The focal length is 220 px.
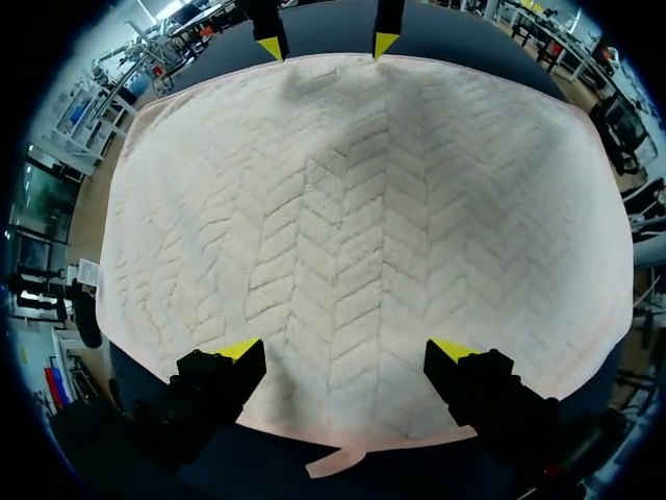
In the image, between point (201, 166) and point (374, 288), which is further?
point (201, 166)

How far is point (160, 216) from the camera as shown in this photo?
0.144 m

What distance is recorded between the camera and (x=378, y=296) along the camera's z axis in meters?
0.123

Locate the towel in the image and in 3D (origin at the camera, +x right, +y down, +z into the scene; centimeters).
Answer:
[354, 208], at (0.7, -3.0, 13.1)

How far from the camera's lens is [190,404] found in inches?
1.76

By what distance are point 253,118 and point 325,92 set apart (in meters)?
0.065

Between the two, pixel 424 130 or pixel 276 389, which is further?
pixel 424 130

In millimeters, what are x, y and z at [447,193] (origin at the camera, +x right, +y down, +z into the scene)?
(69, -42, 128)

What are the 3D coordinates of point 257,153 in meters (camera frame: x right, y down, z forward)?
(-0.063, -0.078, 0.144)

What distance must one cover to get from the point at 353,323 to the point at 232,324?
0.077 metres

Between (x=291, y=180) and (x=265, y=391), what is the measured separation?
13.8 cm

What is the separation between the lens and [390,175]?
133 mm

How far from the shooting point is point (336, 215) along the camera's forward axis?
0.131 metres

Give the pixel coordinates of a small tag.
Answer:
[335, 463]

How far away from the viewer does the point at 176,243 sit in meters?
0.138

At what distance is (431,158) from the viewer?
13.2cm

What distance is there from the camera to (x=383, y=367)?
0.115 meters
